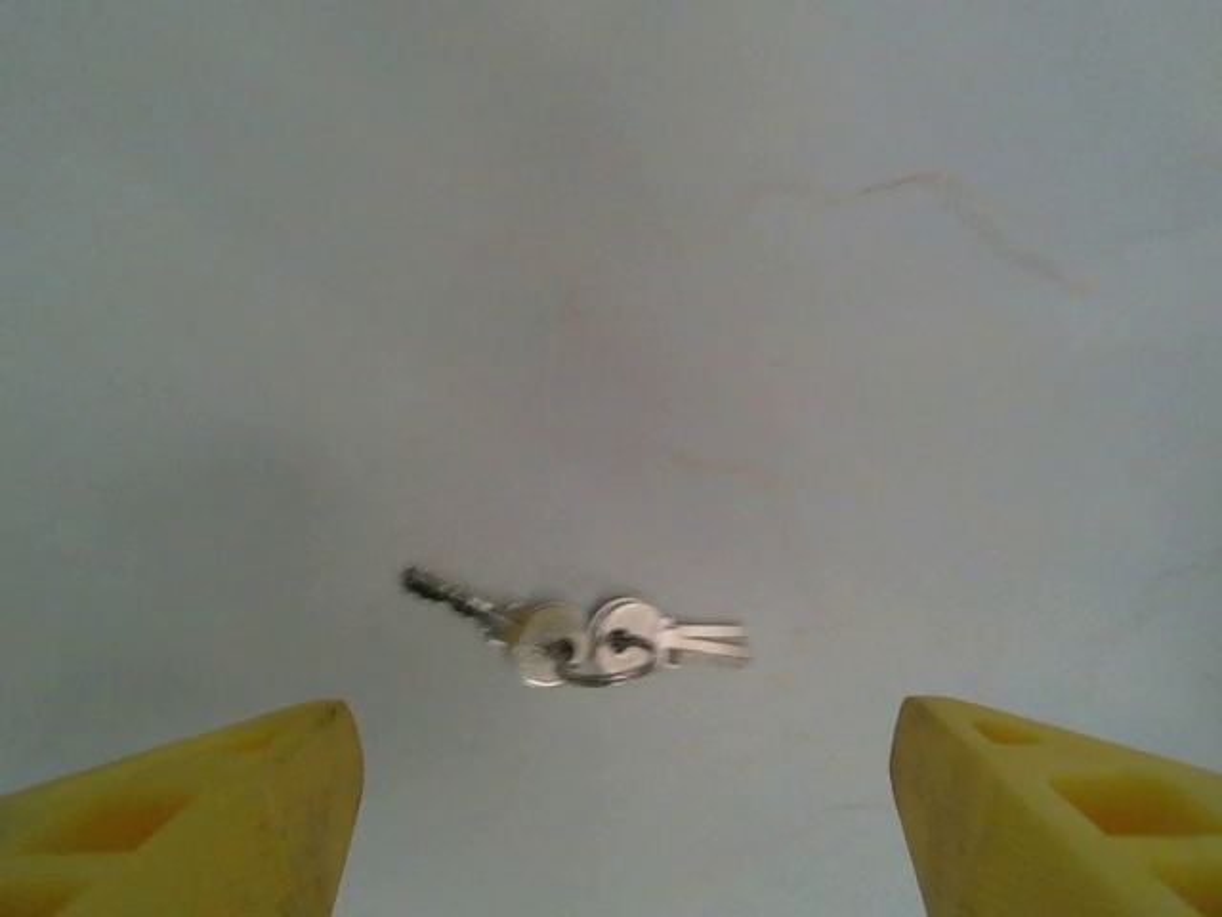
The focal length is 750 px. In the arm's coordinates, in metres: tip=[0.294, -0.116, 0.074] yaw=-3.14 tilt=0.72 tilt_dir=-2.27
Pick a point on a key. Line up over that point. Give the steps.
Key: pixel (573, 637)
Going straight down, the gripper lands at: (477, 661)
Error right in the image ≈ 0.020 m
Error up in the image ≈ 0.003 m
Image right, in the arm's axes = (cos(yaw), sin(yaw)) = (cos(-3.14), sin(-3.14)) = (-1.000, -0.002)
Image up, in the arm's axes = (-sin(yaw), cos(yaw)) = (0.002, -1.000)
Move = error right × image right + error up × image up = 0.020 × (-1.000, -0.002) + 0.003 × (0.002, -1.000) = (-0.020, -0.003) m
Goal = tip + move = (0.294, -0.116) + (-0.020, -0.003) = (0.274, -0.119) m
Distance to move = √((-0.020)² + (-0.003)²) = 0.02022 m
Already lined up (within 0.02 m)? 0.02022 ≥ 0.02, so no
